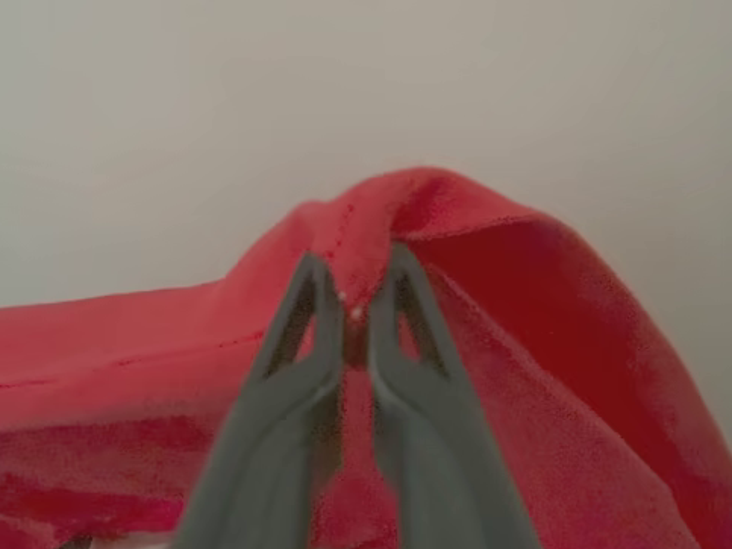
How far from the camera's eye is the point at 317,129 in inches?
13.48

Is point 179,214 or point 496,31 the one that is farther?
point 179,214

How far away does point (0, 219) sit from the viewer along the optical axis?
491 millimetres

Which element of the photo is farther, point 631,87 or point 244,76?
point 244,76

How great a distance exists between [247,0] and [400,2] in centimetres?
7.2

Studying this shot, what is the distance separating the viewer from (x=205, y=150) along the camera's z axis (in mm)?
379

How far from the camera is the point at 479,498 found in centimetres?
6.8

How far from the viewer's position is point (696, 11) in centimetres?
24.6

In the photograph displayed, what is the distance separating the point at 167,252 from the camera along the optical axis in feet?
1.45

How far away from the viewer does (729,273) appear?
304mm

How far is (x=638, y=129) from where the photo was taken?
0.920ft

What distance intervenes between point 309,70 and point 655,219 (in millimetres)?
160

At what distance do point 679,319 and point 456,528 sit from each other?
0.29 meters

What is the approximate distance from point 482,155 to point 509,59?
0.05 m

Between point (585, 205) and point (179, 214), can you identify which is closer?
point (585, 205)

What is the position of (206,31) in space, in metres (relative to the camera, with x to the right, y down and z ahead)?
(-0.073, -0.112, 0.333)

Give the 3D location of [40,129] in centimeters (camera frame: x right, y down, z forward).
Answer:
(-18.6, -8.3, 42.0)

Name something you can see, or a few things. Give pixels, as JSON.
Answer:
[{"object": "garment", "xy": [20, 387]}]
